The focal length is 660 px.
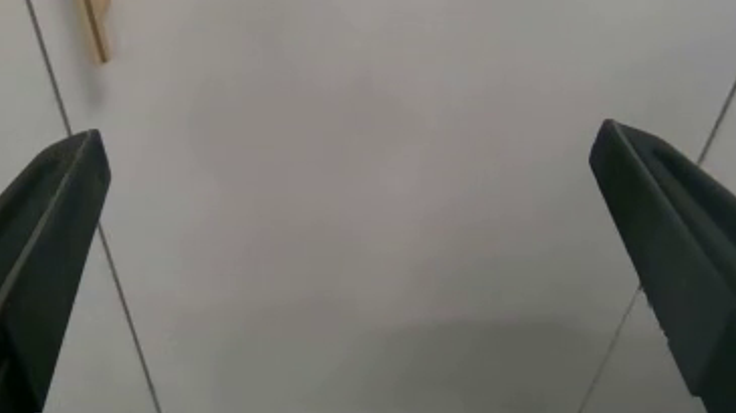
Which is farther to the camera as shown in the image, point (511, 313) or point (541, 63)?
point (511, 313)

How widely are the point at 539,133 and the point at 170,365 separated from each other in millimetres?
358

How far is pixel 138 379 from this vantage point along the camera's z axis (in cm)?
56.7

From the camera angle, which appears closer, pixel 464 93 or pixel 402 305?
pixel 464 93

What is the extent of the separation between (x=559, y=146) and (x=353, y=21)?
160mm

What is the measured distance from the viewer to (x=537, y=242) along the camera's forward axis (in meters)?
0.48

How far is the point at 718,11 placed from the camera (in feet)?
1.21

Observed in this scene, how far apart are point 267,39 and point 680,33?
0.744ft

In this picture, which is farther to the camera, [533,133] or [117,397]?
[117,397]

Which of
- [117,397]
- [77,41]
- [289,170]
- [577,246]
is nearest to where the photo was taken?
[77,41]

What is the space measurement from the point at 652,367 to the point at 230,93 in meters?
0.47

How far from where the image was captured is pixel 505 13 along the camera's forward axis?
1.156 feet

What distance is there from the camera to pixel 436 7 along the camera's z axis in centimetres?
34.4

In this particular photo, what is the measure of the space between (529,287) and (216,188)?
253 mm

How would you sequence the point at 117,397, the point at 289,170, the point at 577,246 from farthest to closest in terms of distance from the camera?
1. the point at 117,397
2. the point at 577,246
3. the point at 289,170

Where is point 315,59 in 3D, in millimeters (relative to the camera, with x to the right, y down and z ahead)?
(-29, -81, 358)

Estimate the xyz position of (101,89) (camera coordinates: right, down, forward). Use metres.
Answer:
(-0.150, -0.066, 0.356)

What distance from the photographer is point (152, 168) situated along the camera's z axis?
0.40 m

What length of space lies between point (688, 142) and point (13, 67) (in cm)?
40.6

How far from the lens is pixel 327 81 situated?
0.37 m

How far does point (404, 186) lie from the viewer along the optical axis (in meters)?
0.43

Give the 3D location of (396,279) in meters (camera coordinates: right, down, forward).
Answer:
(0.020, 0.054, 0.499)

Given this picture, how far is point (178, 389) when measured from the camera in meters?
0.58
